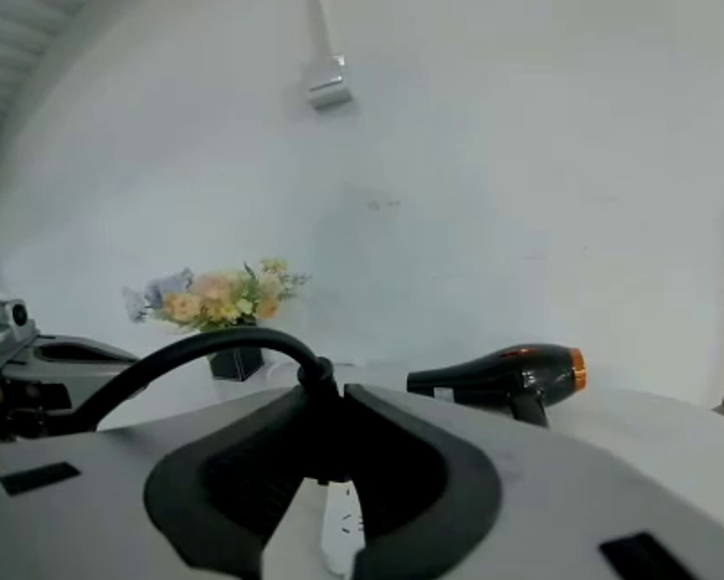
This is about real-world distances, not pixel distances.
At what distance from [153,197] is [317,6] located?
66.3cm

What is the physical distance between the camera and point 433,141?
0.465 metres

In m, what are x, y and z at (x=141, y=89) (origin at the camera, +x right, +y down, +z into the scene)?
(-0.673, -0.606, 0.527)

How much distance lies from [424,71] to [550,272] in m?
0.464

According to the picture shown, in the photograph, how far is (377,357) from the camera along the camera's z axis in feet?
1.895

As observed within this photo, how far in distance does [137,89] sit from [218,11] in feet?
1.179

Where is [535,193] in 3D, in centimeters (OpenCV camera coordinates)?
(33.3, -17.0, 45.5)

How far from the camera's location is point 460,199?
482mm

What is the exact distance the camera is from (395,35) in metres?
0.420

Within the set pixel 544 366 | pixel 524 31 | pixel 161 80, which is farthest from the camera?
pixel 161 80

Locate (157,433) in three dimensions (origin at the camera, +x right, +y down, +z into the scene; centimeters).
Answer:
(-5.6, 4.3, 6.1)

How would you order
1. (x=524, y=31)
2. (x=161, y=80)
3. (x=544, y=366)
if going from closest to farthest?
(x=544, y=366)
(x=524, y=31)
(x=161, y=80)

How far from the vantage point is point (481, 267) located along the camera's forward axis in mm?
503

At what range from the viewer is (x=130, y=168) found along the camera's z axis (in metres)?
0.587

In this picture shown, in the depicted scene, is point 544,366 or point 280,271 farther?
point 280,271

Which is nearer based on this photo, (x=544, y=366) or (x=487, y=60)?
(x=544, y=366)

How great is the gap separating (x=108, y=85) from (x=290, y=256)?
97.4 cm

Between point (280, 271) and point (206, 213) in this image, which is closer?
point (280, 271)

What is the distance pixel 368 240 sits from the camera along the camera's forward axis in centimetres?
52.8

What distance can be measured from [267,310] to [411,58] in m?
0.567

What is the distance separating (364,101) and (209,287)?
46.2cm

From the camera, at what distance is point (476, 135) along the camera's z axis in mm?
449

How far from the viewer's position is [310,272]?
0.562 metres
